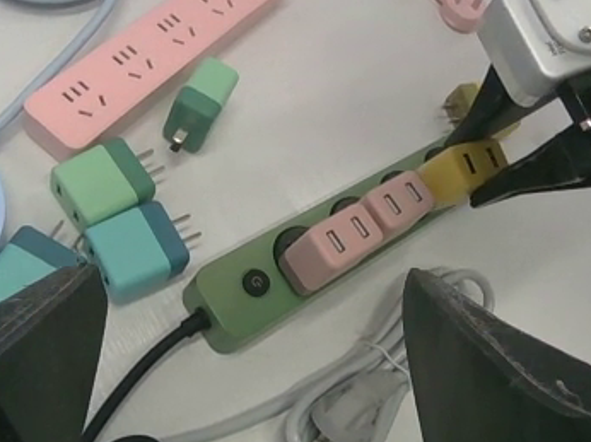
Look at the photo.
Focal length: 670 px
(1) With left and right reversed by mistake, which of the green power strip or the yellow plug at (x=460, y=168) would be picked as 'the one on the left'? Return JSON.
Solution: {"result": "the yellow plug"}
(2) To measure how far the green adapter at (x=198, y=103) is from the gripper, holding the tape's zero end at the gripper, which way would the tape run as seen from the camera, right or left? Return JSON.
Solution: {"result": "left"}
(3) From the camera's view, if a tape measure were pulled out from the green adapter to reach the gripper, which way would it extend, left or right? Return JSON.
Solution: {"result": "right"}
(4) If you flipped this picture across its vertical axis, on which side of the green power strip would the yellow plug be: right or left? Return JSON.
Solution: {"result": "left"}
